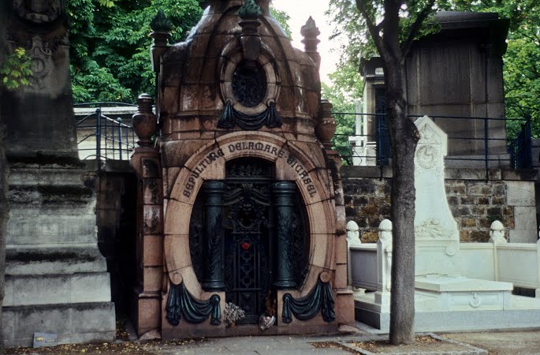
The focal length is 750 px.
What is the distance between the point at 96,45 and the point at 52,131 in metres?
16.2

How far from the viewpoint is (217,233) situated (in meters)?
11.5

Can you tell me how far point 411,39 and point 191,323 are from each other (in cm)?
541

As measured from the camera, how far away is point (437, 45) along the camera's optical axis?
20.0m

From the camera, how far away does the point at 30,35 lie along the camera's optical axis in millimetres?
11649

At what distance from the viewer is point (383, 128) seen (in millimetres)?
18727

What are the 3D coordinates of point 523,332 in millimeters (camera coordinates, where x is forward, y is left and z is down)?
(12325, -4074, 2487)

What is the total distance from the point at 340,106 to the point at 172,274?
53.4 m

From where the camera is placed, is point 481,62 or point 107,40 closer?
point 481,62

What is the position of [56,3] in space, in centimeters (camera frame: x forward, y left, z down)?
(1185, 345, -280)

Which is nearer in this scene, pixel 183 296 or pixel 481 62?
pixel 183 296

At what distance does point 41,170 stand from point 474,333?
7351 millimetres

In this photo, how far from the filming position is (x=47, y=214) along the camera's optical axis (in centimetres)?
1133

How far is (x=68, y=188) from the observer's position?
11.5 meters

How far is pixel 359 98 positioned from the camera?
46.4 metres

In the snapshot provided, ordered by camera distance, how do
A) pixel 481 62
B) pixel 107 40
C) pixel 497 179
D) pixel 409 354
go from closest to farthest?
pixel 409 354 → pixel 497 179 → pixel 481 62 → pixel 107 40

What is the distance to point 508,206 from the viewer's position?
53.4 feet

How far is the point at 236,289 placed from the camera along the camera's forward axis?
11819 millimetres

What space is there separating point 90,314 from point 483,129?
11988 mm

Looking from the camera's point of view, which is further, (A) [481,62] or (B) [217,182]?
(A) [481,62]

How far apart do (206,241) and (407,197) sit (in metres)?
3.11

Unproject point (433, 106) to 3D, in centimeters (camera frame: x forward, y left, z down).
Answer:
(1989, -429, -188)

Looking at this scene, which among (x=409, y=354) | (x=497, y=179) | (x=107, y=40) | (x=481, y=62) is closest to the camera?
(x=409, y=354)
